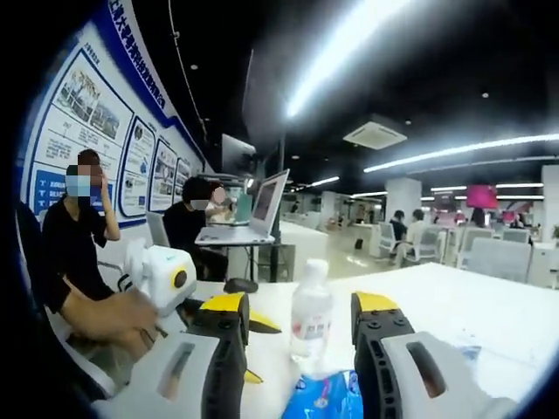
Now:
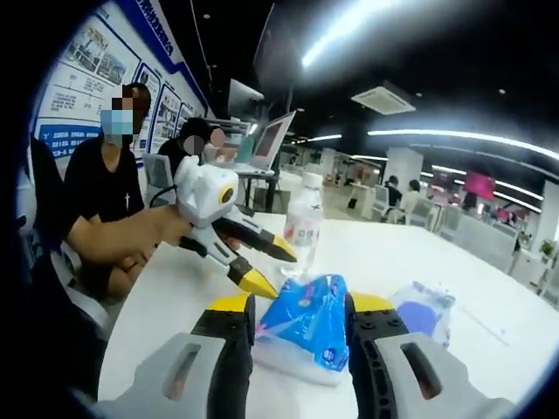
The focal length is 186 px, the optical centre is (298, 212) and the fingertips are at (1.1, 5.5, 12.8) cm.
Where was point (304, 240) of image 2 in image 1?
[314, 334]
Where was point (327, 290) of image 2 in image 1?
[346, 390]
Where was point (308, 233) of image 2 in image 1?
[319, 327]
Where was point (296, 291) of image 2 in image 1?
[312, 389]
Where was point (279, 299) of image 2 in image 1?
[294, 402]
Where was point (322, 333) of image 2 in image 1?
out of view
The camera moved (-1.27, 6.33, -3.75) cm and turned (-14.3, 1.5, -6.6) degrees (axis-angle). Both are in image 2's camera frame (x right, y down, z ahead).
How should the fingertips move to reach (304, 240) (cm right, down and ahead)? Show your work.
Same point in image 1: (314, 334)
Lens distortion: too large to triangulate
Estimated depth ≈ 28.4 cm
Right of the camera = (x - centre x) * depth / focal length = (304 - 298) * 28.4 / 186 = 0.9 cm
Down from the camera = (y - centre y) * depth / focal length = (240 - 212) * 28.4 / 186 = 4.3 cm
Offset = (right, down, depth) - fingertips = (0.9, 4.3, 28.4) - (1.1, 5.5, 12.8) = (-0.2, -1.2, 15.6) cm
Between the fingers? no
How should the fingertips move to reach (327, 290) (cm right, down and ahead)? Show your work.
Same point in image 1: (346, 390)
Lens distortion: too large to triangulate
Estimated depth ≈ 21.0 cm
Right of the camera ≈ 3.5 cm
Down from the camera ≈ 9.5 cm
Offset = (right, down, depth) - fingertips = (3.5, 9.5, 21.0) - (1.1, 5.5, 12.8) = (2.4, 4.0, 8.2) cm
Between the fingers? no
